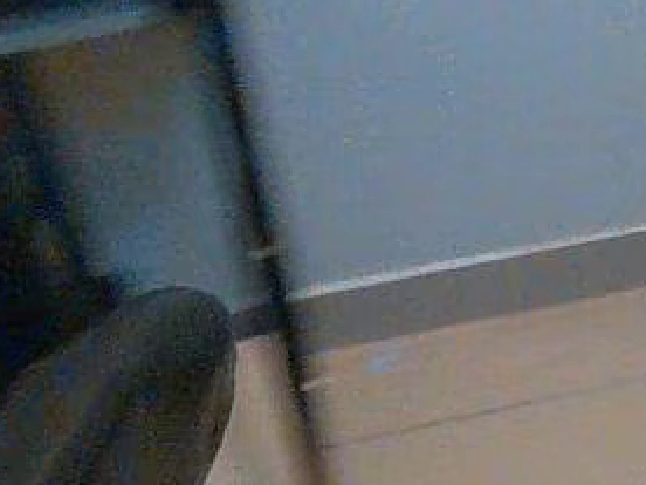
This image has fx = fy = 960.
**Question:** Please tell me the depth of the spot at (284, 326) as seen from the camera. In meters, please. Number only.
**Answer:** 0.843

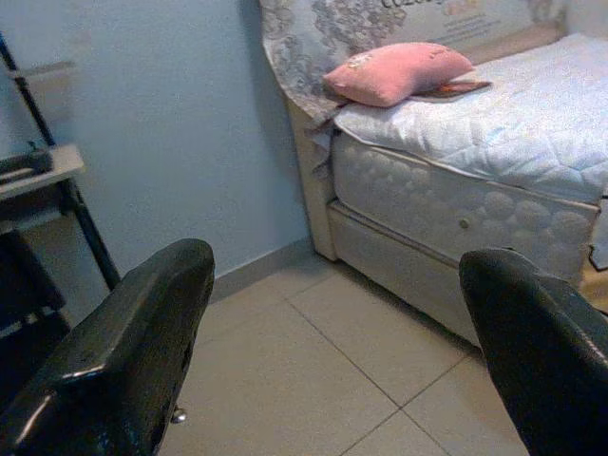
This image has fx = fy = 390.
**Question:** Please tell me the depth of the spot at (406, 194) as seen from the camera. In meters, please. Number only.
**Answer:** 0.975

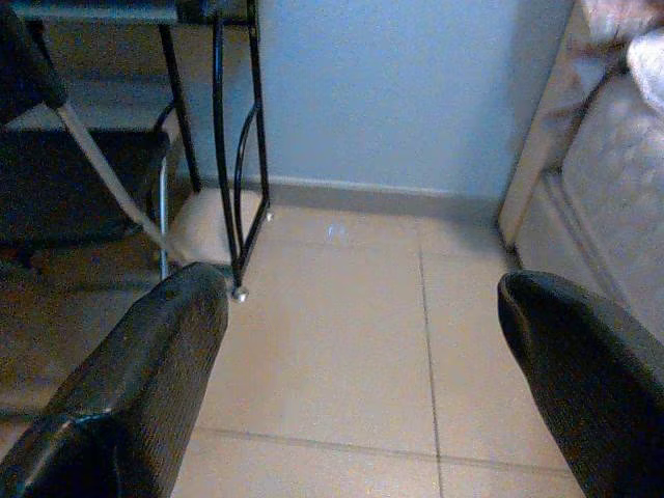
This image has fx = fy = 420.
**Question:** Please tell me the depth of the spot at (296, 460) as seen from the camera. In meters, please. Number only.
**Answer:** 0.725

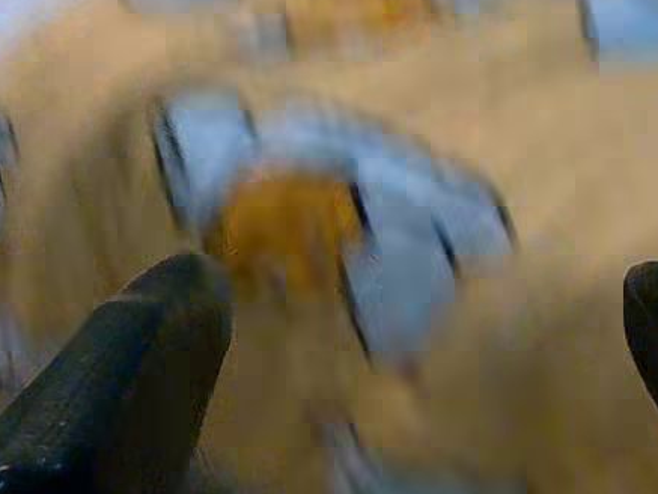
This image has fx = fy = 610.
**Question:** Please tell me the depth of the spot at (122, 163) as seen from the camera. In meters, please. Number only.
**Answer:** 0.519

